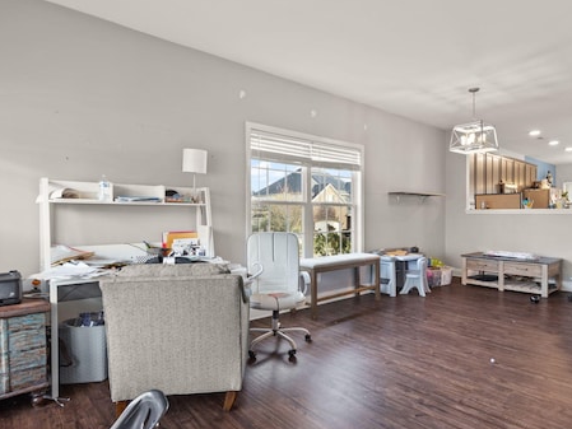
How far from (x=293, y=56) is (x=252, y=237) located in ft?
6.35

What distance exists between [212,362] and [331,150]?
353 cm

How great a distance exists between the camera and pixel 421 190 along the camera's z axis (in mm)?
6518

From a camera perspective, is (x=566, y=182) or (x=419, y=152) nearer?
(x=419, y=152)

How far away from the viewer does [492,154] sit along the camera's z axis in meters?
7.62

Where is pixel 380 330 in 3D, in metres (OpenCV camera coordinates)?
(0.98, 1.19, 3.78)

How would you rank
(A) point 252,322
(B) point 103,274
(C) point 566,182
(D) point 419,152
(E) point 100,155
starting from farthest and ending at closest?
(C) point 566,182
(D) point 419,152
(A) point 252,322
(E) point 100,155
(B) point 103,274

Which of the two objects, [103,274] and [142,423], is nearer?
[142,423]

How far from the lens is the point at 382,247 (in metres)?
5.82

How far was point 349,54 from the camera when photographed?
12.8 ft

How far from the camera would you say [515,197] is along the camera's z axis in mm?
6114

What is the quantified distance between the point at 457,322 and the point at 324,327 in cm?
146

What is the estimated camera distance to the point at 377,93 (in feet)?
16.7

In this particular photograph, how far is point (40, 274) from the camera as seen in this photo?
2.95 meters

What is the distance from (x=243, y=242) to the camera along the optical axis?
428cm

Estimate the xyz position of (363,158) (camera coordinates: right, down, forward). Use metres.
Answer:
(1.17, -0.83, 5.53)

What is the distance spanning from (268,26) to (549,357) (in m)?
3.71

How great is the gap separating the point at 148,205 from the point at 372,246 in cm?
329

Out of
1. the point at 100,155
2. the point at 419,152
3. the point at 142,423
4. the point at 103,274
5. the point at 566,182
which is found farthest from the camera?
the point at 566,182

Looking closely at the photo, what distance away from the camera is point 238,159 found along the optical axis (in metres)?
4.28

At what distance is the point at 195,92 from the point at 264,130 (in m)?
0.85

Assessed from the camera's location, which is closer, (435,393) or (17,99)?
(435,393)

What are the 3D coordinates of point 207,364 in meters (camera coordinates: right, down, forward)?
(-0.45, 0.89, 2.32)
